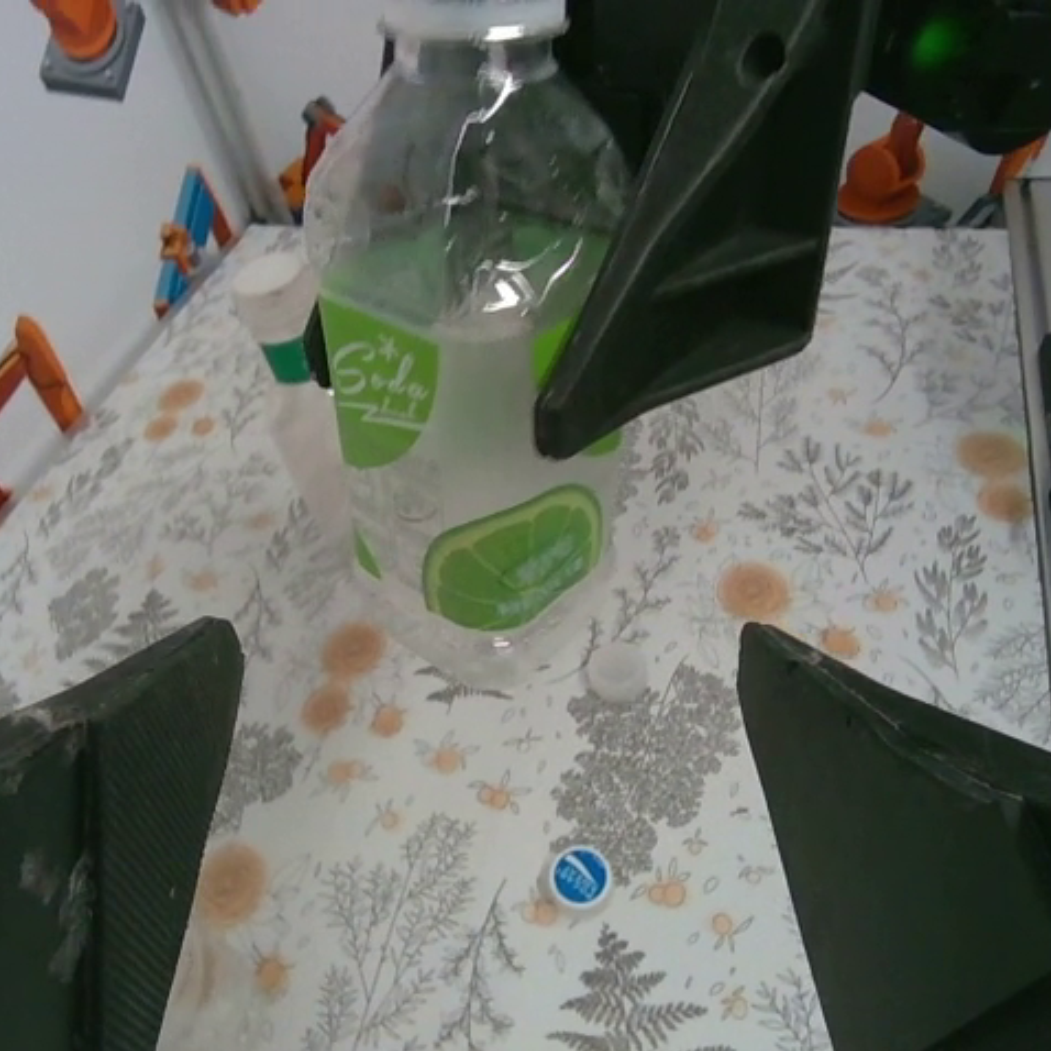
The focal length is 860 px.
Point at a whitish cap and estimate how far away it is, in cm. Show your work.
Location: (614, 673)
Opposite edges: (585, 672), (647, 672)
Size in pixels = 647 - 585 = 62 px
Real size ≈ 3.3 cm
Distance = focal length · real size / size in pixels = 860 · 3.3 / 62 = 45.8 cm
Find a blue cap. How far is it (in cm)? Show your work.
Location: (577, 876)
Opposite edges: (575, 848), (584, 911)
Size in pixels = √((584 - 575)² + (911 - 848)²) = 64 px
Real size ≈ 2.7 cm
Distance = focal length · real size / size in pixels = 860 · 2.7 / 64 = 36.3 cm
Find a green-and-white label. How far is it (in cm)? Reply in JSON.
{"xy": [482, 561], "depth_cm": 18.7}
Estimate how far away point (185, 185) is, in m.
0.867
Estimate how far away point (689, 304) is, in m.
0.176
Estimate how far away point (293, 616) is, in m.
0.548
